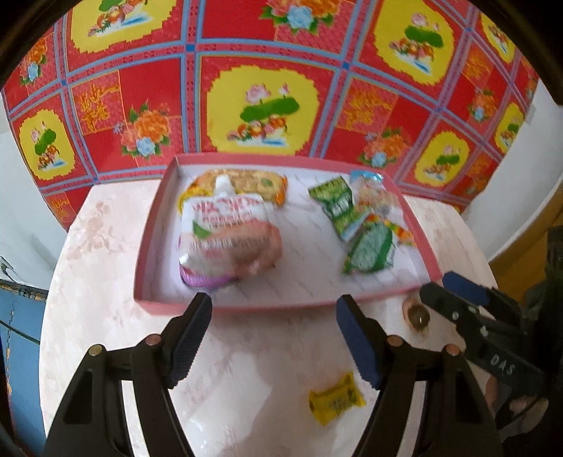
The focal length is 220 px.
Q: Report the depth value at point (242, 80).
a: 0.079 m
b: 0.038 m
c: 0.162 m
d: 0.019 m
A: c
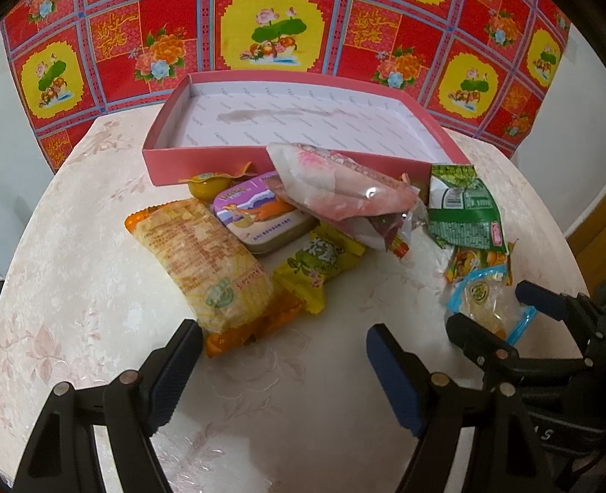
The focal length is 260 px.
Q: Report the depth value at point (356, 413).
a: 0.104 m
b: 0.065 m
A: a
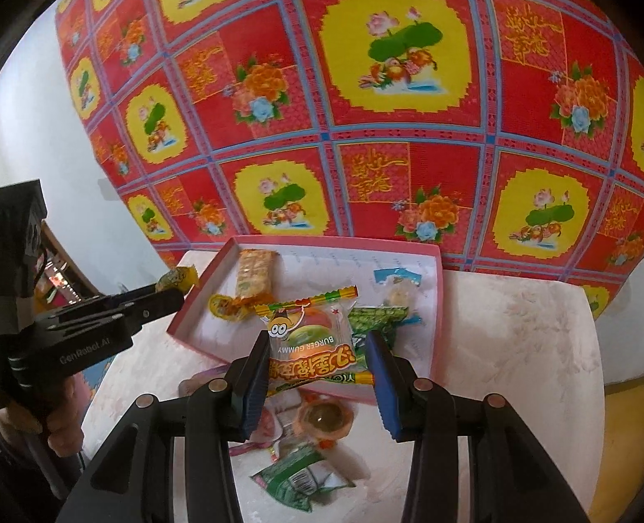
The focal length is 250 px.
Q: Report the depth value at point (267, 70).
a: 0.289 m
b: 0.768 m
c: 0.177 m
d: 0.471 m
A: c
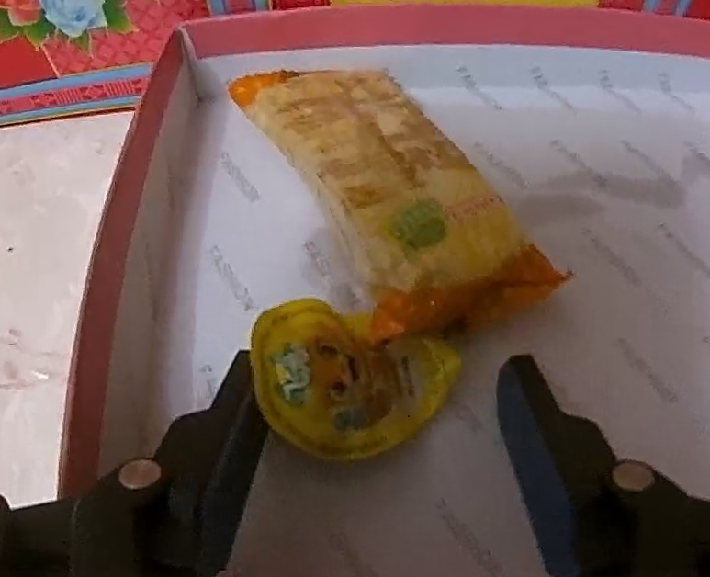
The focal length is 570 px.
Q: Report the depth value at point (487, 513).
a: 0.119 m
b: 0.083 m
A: a
